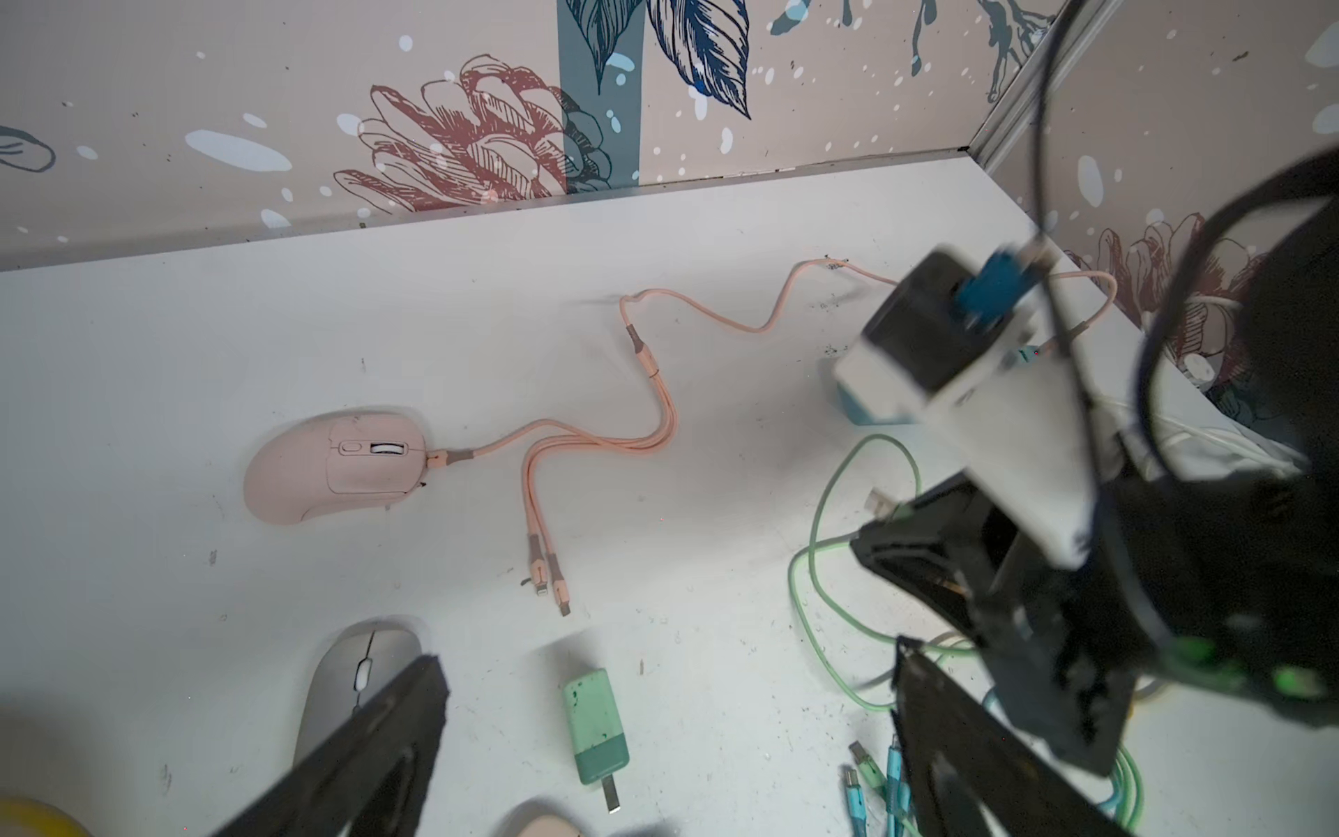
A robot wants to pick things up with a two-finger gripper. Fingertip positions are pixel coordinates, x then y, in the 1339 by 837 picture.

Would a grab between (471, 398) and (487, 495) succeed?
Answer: No

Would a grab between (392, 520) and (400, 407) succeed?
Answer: Yes

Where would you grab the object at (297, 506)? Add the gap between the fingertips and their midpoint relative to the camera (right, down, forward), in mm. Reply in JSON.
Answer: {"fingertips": [[321, 542], [323, 416]], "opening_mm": 89, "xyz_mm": [-232, 42, 317]}

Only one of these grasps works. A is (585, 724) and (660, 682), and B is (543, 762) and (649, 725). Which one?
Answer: B

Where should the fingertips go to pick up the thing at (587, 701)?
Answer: [[551, 744], [632, 704]]

